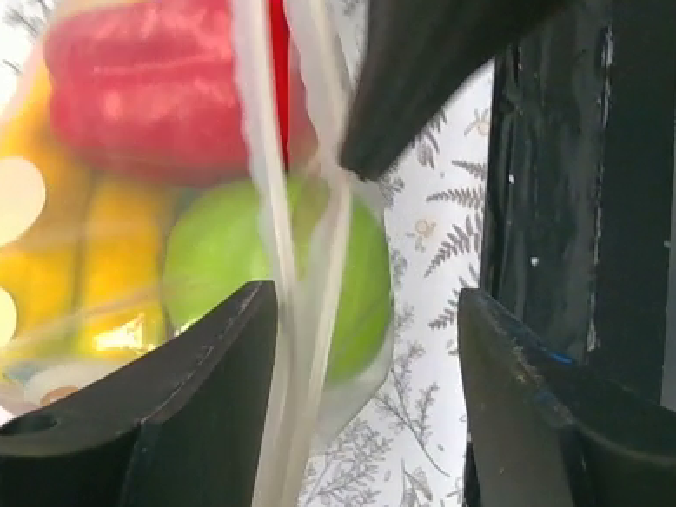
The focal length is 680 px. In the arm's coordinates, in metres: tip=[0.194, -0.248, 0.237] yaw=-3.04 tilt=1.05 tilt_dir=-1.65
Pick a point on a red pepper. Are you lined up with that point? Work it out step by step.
Red pepper: pixel (146, 103)
Where the gripper would land if lowered vertically: (345, 302)
Error right in the image ~ -0.049 m
Error up in the image ~ 0.061 m
Image right, in the arm's axes = (cos(yaw), sin(yaw)) = (cos(-3.04), sin(-3.04)) = (-0.995, -0.101)
Image up, in the arm's axes = (-sin(yaw), cos(yaw)) = (0.101, -0.995)
Move = error right * image right + error up * image up = -0.049 * (-0.995, -0.101) + 0.061 * (0.101, -0.995) = (0.055, -0.056) m
Target = tip + move = (0.194, -0.248) + (0.055, -0.056) = (0.249, -0.304) m
Length of the move = sqrt(0.055**2 + (-0.056)**2) = 0.078 m
Lined up (within 0.02 m)? 0.078 >= 0.02, so no
